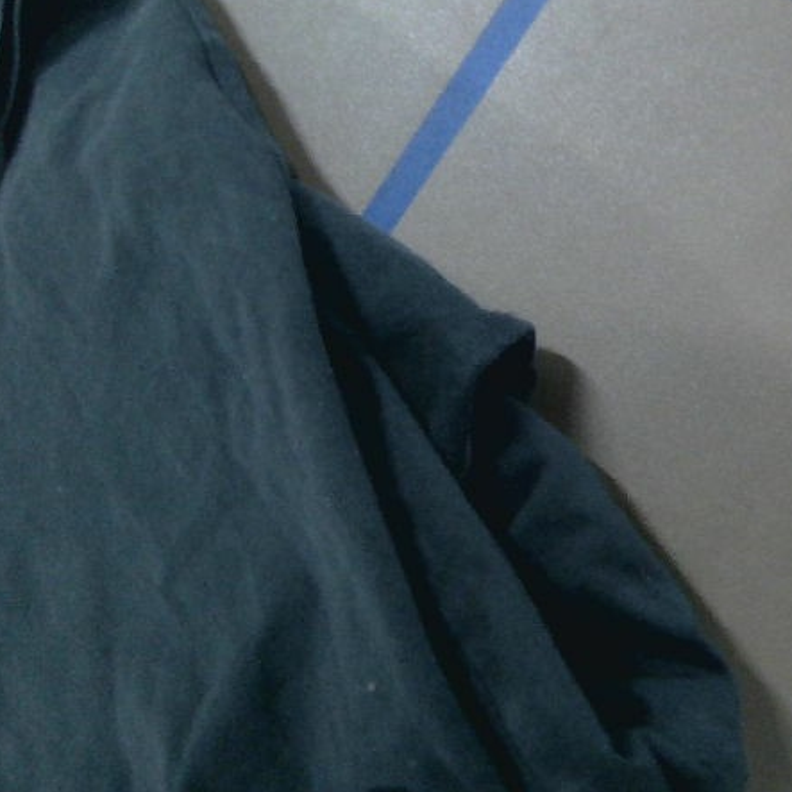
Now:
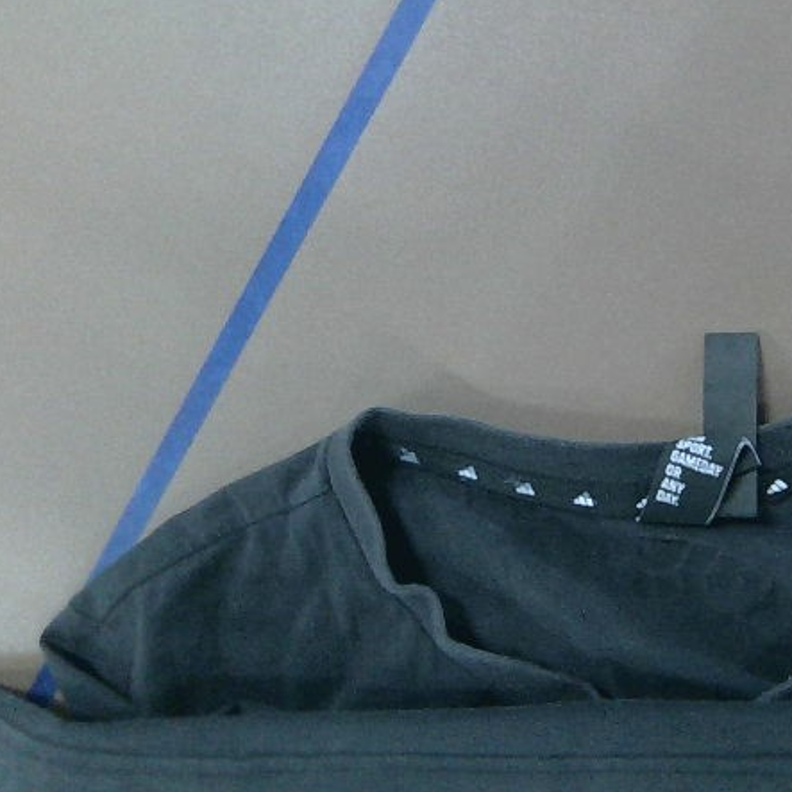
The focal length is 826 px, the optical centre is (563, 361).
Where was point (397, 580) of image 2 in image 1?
out of view
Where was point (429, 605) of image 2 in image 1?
out of view
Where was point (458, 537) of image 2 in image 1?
out of view
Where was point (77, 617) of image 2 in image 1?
out of view
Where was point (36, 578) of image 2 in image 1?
out of view
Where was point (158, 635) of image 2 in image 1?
out of view
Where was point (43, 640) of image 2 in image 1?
out of view
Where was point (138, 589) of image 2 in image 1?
out of view
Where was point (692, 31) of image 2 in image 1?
out of view
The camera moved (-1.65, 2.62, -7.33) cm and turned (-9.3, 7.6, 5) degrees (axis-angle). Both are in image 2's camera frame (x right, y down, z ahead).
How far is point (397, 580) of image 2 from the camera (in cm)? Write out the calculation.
In image 1: out of view, so can't triangulate
Depth: about 27.4 cm
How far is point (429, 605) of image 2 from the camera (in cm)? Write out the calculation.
In image 1: out of view, so can't triangulate
Depth: about 26.8 cm
